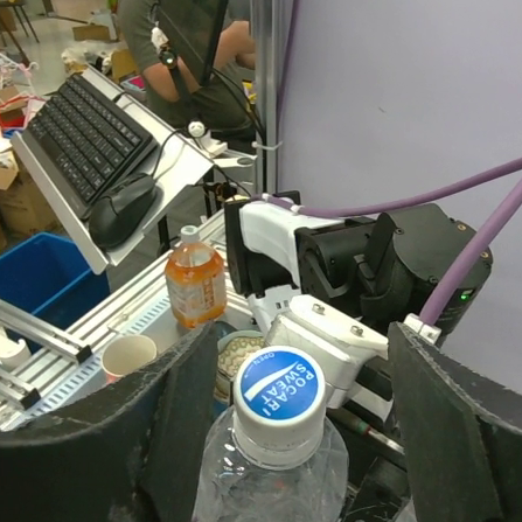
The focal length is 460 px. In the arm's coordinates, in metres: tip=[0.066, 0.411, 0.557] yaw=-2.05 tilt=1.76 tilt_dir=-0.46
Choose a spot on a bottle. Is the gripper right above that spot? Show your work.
Bottle: pixel (273, 472)
Going straight down, the gripper lands at: (302, 349)
Error right in the picture ≈ -0.006 m
Error up in the picture ≈ -0.025 m
Picture right, in the arm's axes = (cos(yaw), sin(yaw)) = (cos(-2.05), sin(-2.05)) = (-0.461, -0.887)
Picture up, in the arm's axes = (-sin(yaw), cos(yaw)) = (0.887, -0.461)
Move = error right × picture right + error up × picture up = -0.006 × (-0.461, -0.887) + (-0.025) × (0.887, -0.461) = (-0.019, 0.017) m
Target = tip + move = (0.066, 0.411) + (-0.019, 0.017) = (0.047, 0.428) m
Distance to move = √((-0.019)² + 0.017²) = 0.025 m
Lined up (within 0.02 m)? 0.025 ≥ 0.02, so no
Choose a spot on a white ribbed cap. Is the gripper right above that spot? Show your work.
White ribbed cap: pixel (279, 384)
Going straight down, the gripper lands at: (302, 349)
Error right in the picture ≈ -0.006 m
Error up in the picture ≈ -0.014 m
Picture right, in the arm's axes = (cos(yaw), sin(yaw)) = (cos(-2.05), sin(-2.05)) = (-0.461, -0.887)
Picture up, in the arm's axes = (-sin(yaw), cos(yaw)) = (0.887, -0.461)
Move = error right × picture right + error up × picture up = -0.006 × (-0.461, -0.887) + (-0.014) × (0.887, -0.461) = (-0.010, 0.012) m
Target = tip + move = (0.066, 0.411) + (-0.010, 0.012) = (0.056, 0.423) m
Distance to move = √((-0.010)² + 0.012²) = 0.016 m
Lined up (within 0.02 m)? 0.016 < 0.02, so yes
